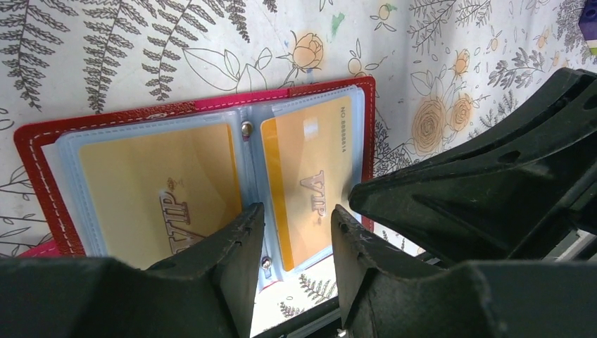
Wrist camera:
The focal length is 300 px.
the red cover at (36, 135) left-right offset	left: 8.6 centimeters
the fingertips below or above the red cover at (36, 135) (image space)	below
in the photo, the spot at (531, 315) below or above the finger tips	below
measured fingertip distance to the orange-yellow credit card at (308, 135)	3.8 centimeters
